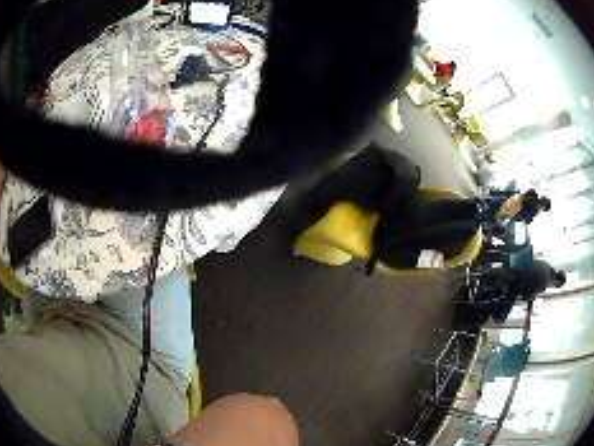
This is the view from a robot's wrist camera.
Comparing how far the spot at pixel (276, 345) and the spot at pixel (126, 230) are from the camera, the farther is the spot at pixel (276, 345).
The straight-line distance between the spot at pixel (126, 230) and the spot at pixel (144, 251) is 0.04 metres.
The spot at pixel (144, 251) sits 0.22 metres from the camera.
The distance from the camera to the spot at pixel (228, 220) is 0.28 metres.
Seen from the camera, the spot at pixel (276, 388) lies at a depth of 0.84 metres.
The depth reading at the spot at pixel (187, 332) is 0.38 metres.
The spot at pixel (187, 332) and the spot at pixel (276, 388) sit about 0.83 metres from each other.
